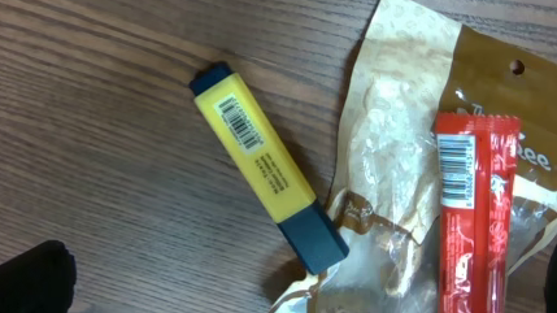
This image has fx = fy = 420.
Prompt: If the camera were pointing due north, would the snack pouch at [434, 68] be west or east of the yellow highlighter at [226, 103]?
Options: west | east
Response: east

Prompt: To widen the gap between the yellow highlighter at [226, 103] and the snack pouch at [434, 68] by moving only the yellow highlighter at [226, 103], should it be shoved left or right in the image?
Options: left | right
Response: left

